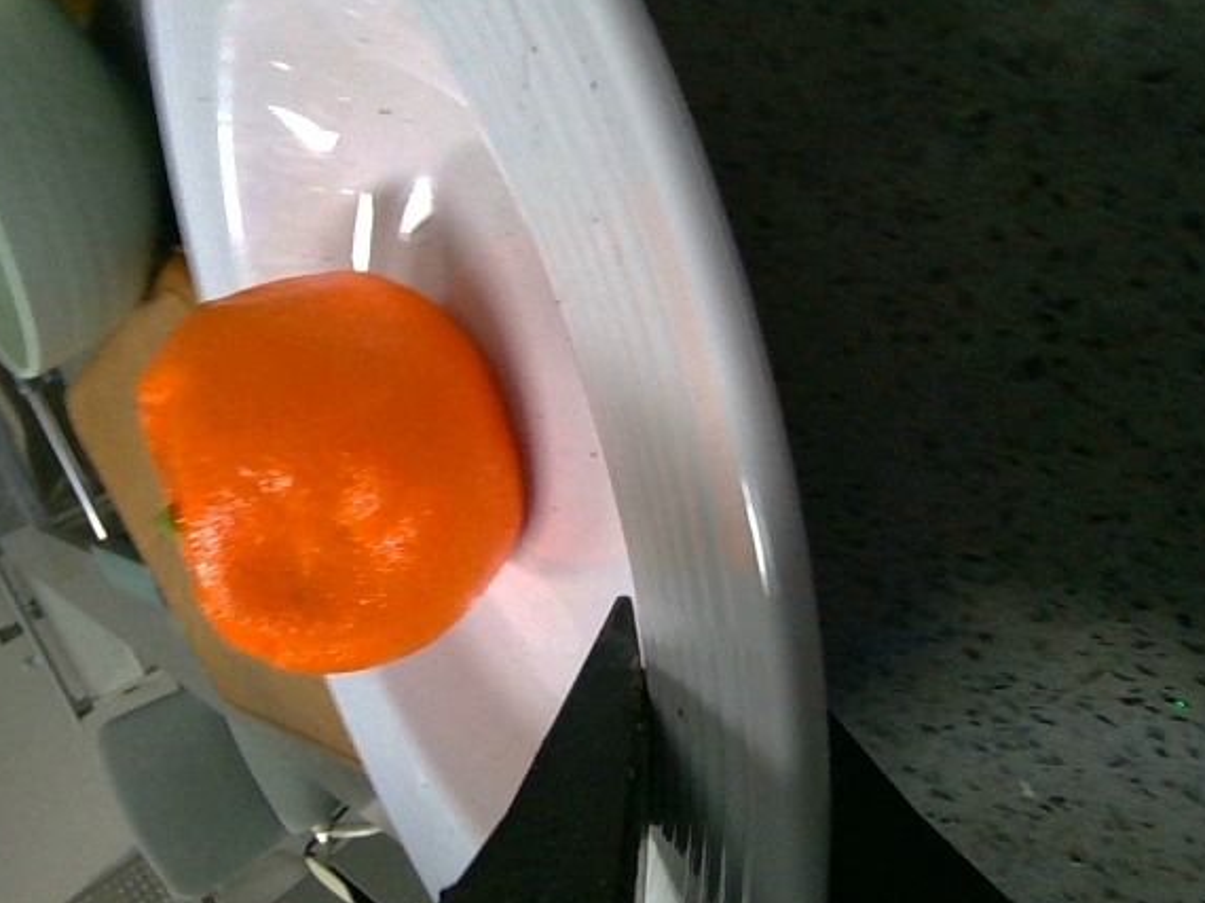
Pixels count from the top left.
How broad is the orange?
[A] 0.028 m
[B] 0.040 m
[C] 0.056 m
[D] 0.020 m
C
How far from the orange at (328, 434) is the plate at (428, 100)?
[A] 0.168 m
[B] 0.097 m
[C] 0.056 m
C
